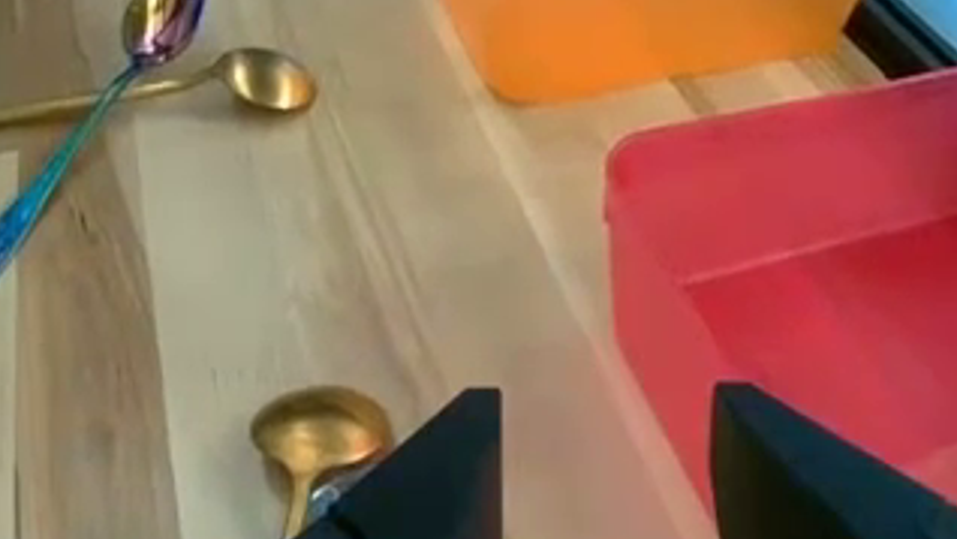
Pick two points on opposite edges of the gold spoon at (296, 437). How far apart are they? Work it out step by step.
Actual size ≈ 2.9 cm
Edges: (265, 405), (330, 472)
Apparent size = √((330 - 265)² + (472 - 405)²) = 93 px
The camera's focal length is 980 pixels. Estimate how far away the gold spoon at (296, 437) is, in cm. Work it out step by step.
Distance from the camera = focal length · actual size / apparent size = 980 · 2.9 / 93 = 30.6 cm
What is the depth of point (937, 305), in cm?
34.1
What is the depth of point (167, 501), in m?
0.28
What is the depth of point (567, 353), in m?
0.32
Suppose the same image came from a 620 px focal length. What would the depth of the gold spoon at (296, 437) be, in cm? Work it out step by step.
Distance from the camera = focal length · actual size / apparent size = 620 · 2.9 / 93 = 19.3 cm
